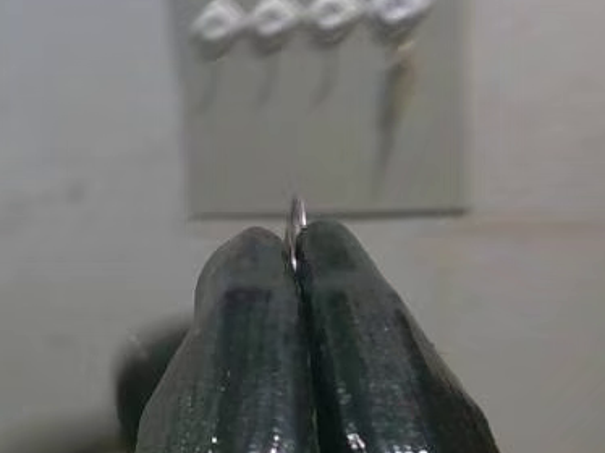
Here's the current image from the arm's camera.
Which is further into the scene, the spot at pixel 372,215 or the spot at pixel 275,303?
The spot at pixel 372,215.
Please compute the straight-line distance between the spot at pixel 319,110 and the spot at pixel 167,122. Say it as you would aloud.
Seventeen centimetres.
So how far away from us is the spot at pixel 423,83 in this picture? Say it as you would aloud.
Sixty-four centimetres.
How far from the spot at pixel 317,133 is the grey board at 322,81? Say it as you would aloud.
Five centimetres.
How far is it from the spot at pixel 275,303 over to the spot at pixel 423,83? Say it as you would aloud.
Sixty centimetres.
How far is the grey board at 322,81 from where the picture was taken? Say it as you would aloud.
Sixty-six centimetres.
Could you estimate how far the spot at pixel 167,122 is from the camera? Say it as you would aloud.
Seventy-two centimetres.
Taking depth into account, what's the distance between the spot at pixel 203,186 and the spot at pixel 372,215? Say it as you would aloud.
Nineteen centimetres.
